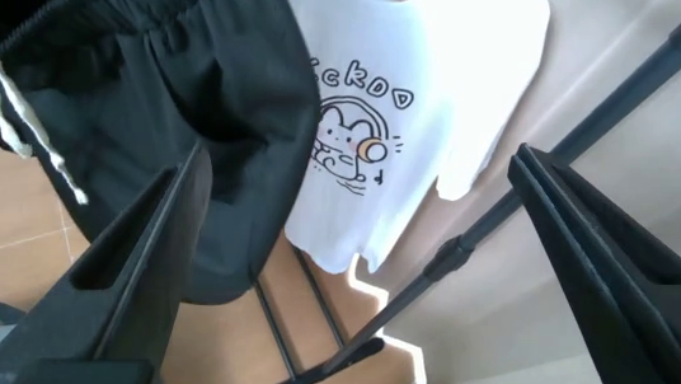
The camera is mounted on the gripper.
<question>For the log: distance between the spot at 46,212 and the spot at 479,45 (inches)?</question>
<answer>Around 49.3 inches, point to point.</answer>
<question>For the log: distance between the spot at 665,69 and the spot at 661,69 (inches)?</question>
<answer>Around 0.1 inches, point to point.</answer>
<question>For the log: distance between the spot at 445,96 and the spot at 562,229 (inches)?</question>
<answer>Around 21.1 inches, point to point.</answer>
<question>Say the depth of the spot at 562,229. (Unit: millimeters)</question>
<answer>124 millimeters, roughly.</answer>
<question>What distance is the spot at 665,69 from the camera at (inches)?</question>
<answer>Close to 15.3 inches.</answer>
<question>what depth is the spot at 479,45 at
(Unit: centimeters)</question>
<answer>55.8 centimeters from the camera.</answer>
